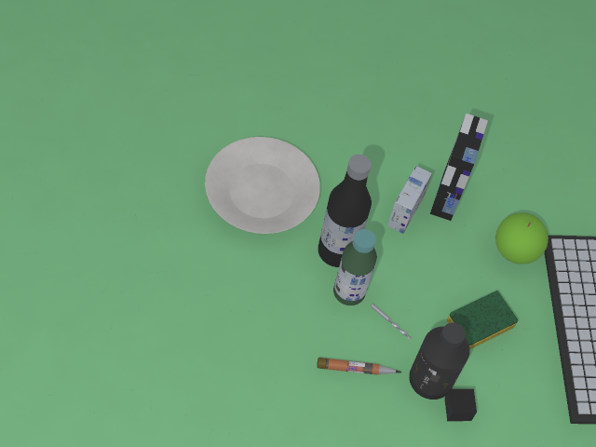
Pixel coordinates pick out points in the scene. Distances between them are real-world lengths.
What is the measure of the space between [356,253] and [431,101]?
0.42 meters

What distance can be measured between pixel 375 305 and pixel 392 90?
403 mm

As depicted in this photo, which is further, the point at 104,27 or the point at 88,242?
the point at 104,27

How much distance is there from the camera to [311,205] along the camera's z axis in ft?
5.61

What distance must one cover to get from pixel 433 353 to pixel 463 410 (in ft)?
0.35

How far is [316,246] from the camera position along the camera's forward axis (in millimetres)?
1698

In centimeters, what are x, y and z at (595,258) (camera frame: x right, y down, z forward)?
(45.0, 5.3, 171.4)

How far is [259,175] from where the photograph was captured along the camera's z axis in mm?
1748

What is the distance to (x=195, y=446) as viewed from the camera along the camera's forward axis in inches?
59.81

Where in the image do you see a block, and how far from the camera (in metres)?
(460,405), 1.550 metres

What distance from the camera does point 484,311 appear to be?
1640mm

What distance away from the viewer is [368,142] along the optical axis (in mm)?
1806

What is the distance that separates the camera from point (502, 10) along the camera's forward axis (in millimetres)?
1980

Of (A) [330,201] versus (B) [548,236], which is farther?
(B) [548,236]

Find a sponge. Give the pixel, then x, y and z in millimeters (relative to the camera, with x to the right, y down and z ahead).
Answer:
(484, 318), at (269, 138, 1634)

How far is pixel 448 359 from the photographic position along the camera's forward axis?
1.49 m

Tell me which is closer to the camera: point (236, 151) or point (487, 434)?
point (487, 434)

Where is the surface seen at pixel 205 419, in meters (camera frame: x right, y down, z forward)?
(-0.126, 0.266, 1.540)

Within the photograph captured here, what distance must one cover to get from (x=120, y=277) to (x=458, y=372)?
502 mm
